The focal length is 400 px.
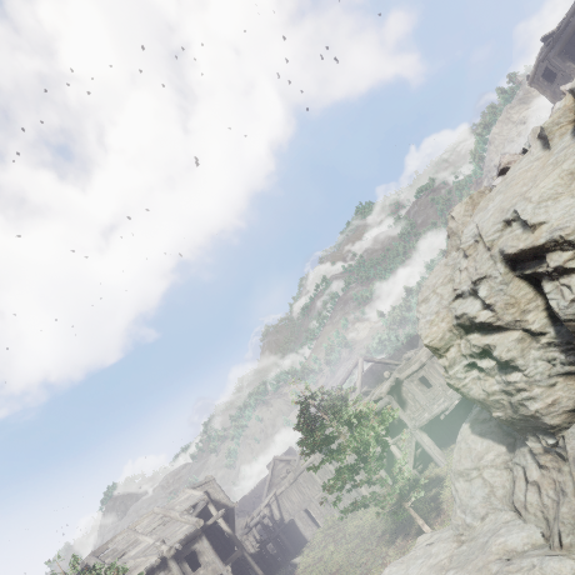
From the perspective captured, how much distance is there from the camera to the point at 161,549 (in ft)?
70.6

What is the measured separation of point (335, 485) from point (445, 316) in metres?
8.79

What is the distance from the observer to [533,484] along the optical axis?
7.16 m

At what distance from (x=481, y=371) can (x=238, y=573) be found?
1068 inches

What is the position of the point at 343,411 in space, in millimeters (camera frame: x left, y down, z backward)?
(-2338, 5206, -15929)

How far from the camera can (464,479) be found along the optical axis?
9.47 meters

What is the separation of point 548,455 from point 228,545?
27248 mm

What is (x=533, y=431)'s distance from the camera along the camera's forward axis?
7.05 m

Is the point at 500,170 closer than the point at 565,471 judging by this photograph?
No

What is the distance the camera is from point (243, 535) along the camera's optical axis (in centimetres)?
4081

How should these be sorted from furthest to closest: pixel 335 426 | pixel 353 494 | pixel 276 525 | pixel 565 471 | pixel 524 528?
pixel 276 525 > pixel 353 494 > pixel 335 426 > pixel 524 528 > pixel 565 471

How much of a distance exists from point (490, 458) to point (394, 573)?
12.9 feet

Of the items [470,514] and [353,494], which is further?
[353,494]

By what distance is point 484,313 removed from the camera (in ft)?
23.2

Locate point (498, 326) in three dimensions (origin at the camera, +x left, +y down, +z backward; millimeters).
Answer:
(-3763, 735, -6912)

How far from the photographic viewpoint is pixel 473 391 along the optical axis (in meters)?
7.92

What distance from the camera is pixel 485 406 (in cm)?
771

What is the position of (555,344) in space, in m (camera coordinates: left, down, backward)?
(-4.26, 0.93, -6.08)

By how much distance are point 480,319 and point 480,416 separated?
432cm

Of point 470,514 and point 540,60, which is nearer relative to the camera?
point 470,514

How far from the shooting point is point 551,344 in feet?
20.2

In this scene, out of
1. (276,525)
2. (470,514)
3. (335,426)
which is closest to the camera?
(470,514)

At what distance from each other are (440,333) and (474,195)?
10.7 ft
